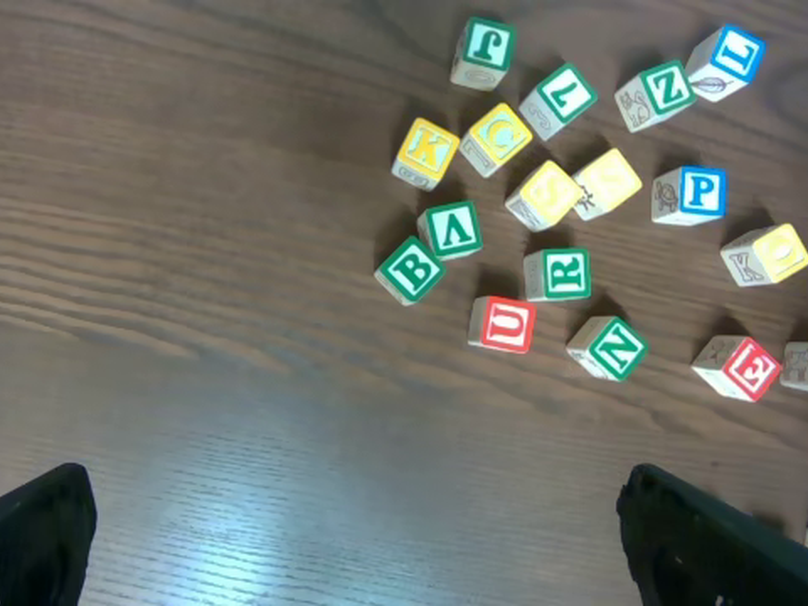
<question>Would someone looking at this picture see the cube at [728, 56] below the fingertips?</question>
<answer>No.</answer>
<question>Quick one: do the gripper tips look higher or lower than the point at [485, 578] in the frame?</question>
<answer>Higher.</answer>
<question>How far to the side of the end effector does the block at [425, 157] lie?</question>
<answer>4.4cm to the right.</answer>
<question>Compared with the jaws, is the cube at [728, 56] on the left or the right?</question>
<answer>Right.</answer>
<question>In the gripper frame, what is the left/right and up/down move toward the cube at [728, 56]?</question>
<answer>24.0cm to the right, 6.2cm up.</answer>
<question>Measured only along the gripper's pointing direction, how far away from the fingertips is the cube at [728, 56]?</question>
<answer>31.0cm.</answer>
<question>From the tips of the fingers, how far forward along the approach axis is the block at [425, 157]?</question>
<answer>26.6cm.</answer>
